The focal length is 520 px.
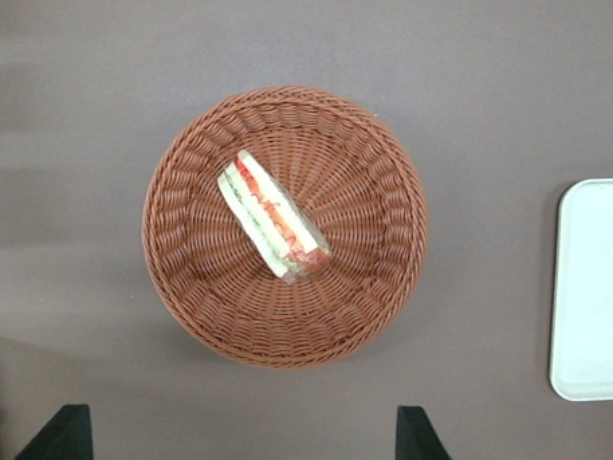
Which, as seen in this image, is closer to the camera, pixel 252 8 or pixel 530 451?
pixel 252 8

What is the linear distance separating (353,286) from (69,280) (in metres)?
0.325

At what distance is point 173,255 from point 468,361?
1.206 ft

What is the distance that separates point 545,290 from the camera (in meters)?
0.617

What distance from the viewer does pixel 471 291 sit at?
0.613 meters

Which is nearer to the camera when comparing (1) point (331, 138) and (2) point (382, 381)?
(1) point (331, 138)

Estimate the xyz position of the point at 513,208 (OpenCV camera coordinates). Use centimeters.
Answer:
(23.5, -2.4, 60.3)

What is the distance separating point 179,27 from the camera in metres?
0.555

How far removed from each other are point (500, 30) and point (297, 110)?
243 mm

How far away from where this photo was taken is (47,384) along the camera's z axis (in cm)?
59.8

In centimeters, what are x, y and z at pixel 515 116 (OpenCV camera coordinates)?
(23.2, -12.6, 58.9)

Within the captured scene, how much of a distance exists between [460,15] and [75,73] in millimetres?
419

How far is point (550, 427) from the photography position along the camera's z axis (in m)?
0.641

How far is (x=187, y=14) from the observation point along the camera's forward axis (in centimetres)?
55.4

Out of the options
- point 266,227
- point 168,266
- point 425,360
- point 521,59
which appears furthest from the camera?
point 425,360

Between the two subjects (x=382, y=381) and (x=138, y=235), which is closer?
(x=138, y=235)

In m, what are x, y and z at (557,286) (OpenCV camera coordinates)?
(0.293, 0.066, 0.615)

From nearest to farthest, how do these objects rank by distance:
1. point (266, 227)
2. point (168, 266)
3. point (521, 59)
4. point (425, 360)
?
point (266, 227)
point (168, 266)
point (521, 59)
point (425, 360)

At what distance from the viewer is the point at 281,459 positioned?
0.627m

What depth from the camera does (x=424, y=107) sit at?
1.908ft

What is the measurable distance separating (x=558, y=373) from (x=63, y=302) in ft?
1.943

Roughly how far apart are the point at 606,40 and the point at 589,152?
0.120 metres

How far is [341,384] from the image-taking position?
0.619 meters
